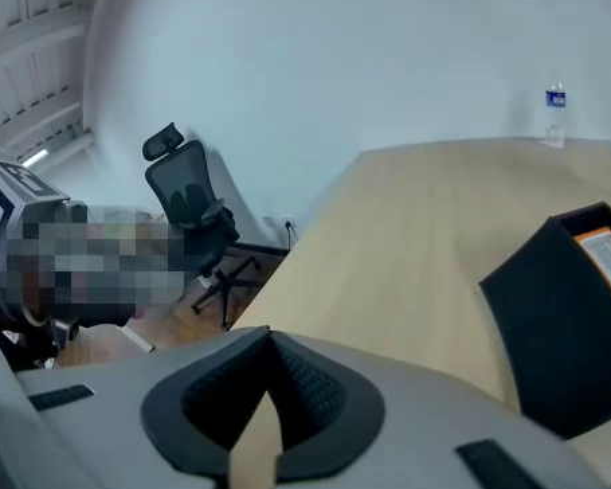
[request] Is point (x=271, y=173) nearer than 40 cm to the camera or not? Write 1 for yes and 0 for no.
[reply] 0
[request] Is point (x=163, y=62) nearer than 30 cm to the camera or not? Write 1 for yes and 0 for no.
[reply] 0
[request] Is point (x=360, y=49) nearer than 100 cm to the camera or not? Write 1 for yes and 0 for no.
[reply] 1
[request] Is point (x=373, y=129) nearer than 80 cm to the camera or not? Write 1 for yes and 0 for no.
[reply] 1
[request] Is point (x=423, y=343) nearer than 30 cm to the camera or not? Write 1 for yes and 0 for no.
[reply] 1
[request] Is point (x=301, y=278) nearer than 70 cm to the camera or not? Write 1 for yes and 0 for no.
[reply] 1
